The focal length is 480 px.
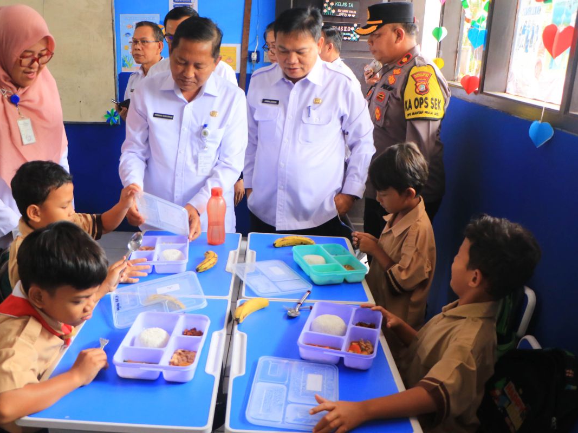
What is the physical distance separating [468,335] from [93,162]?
3975 millimetres

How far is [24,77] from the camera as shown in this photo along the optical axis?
6.78ft

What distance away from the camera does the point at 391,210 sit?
199 cm

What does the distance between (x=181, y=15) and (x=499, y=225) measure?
9.11 feet

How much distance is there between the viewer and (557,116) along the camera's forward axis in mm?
1905

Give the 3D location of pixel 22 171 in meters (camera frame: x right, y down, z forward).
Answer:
(-0.97, -0.16, 1.72)

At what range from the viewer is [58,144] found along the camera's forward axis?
236cm

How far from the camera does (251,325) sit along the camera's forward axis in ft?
4.92

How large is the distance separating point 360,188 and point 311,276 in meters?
0.85

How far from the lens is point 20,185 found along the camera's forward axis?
1691 millimetres

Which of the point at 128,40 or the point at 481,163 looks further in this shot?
the point at 128,40

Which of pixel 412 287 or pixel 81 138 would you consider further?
pixel 81 138

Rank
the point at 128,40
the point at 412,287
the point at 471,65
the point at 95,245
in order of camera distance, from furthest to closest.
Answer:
the point at 128,40, the point at 471,65, the point at 412,287, the point at 95,245

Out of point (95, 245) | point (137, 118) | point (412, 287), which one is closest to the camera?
point (95, 245)

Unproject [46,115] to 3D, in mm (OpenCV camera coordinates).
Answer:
(-1156, -485, 2274)

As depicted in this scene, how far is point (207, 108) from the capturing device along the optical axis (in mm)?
2326

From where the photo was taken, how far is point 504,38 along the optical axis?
104 inches

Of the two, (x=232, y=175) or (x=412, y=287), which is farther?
(x=232, y=175)

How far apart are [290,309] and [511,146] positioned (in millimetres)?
1371

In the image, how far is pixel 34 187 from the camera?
1689 mm

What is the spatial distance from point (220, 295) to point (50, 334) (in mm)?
549

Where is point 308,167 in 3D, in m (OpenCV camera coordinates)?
(0.10, -0.25, 2.48)

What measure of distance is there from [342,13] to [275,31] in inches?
76.6
